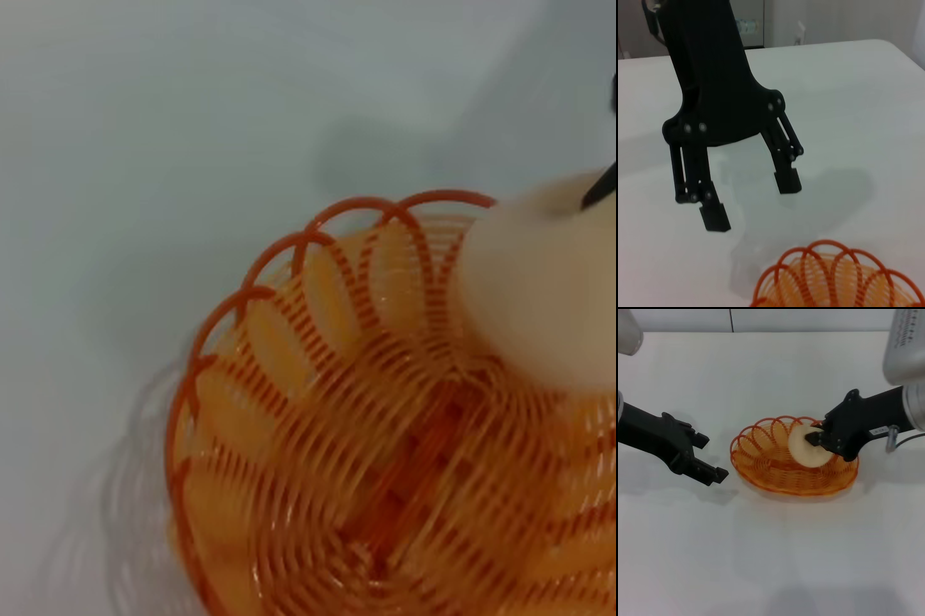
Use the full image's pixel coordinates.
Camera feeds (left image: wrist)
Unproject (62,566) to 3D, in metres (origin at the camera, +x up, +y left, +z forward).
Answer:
(-0.078, 0.074, 0.308)

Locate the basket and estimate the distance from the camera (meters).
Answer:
(383,518), 0.320 meters

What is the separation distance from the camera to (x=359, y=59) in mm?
451

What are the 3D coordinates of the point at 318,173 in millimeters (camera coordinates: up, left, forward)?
(53, -4, 409)

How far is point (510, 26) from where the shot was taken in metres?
0.484

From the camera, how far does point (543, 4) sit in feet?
1.641

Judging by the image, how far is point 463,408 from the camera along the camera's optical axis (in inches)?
13.56

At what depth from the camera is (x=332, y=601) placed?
30.5cm

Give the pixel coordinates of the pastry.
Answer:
(559, 302)

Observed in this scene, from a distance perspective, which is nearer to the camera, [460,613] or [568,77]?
[460,613]

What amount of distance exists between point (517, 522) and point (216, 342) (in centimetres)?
11.5

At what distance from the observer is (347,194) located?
40.5 cm

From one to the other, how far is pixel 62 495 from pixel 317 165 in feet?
0.556

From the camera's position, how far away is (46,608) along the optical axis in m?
0.299

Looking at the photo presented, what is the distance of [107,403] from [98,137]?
11.9cm

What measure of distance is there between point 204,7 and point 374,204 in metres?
0.133

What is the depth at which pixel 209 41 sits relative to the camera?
444 millimetres
